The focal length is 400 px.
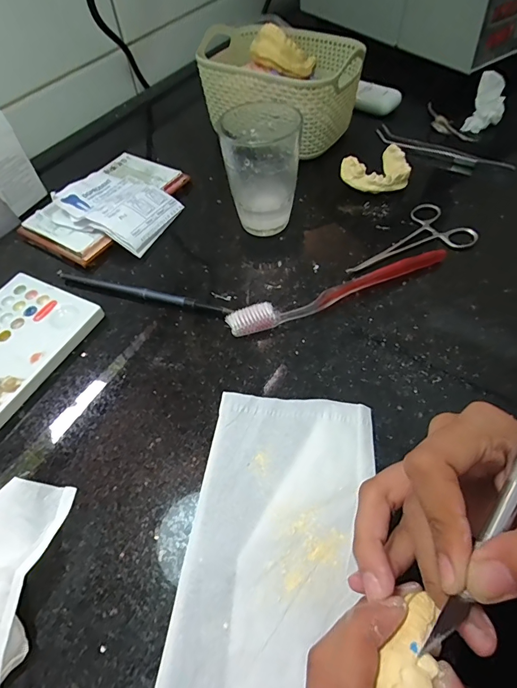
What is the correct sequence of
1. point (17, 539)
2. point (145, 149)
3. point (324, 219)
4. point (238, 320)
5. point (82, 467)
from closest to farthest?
point (17, 539) < point (82, 467) < point (238, 320) < point (324, 219) < point (145, 149)

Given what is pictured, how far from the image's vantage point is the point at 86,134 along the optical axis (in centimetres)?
55.4

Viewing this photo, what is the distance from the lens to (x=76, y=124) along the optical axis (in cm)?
67.9

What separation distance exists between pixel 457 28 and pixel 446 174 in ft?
0.622

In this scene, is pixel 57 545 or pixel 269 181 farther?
pixel 269 181

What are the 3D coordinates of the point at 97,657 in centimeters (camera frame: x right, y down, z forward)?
(-8.0, 15.6, 19.7)

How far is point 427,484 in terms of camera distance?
0.501 ft

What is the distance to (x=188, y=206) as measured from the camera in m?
0.409

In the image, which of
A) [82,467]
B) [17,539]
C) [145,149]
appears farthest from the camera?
[145,149]

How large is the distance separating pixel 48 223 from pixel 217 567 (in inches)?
13.32

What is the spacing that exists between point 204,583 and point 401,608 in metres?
0.108

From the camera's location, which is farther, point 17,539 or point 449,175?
point 449,175

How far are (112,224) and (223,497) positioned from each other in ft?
0.841

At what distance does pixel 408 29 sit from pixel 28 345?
2.049 feet

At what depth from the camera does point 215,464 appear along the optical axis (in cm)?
24.8

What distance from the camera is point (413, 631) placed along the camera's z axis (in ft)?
0.459

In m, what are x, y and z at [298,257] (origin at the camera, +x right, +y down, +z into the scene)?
(0.036, -0.077, 0.353)

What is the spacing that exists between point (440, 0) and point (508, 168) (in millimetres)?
227

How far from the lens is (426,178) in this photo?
16.12 inches

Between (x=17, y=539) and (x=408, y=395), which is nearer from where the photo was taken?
(x=17, y=539)

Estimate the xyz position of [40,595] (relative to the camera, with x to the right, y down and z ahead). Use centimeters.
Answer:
(-11.7, 13.6, 21.4)

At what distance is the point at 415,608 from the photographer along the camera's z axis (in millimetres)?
147

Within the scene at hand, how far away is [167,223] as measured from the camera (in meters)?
0.387
